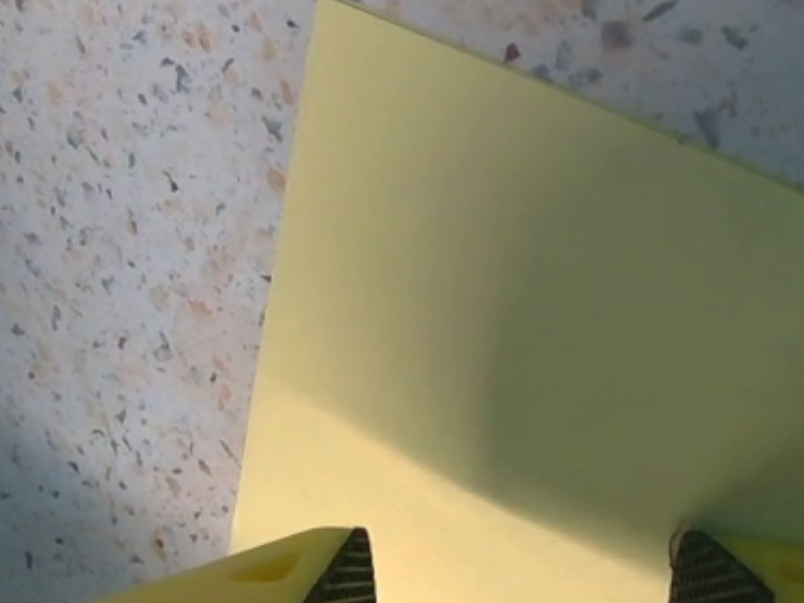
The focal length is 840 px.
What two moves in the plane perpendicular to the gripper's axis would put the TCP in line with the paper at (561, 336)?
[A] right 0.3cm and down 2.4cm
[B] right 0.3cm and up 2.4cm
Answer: [B]
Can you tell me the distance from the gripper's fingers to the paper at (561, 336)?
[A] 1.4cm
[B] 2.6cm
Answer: [B]
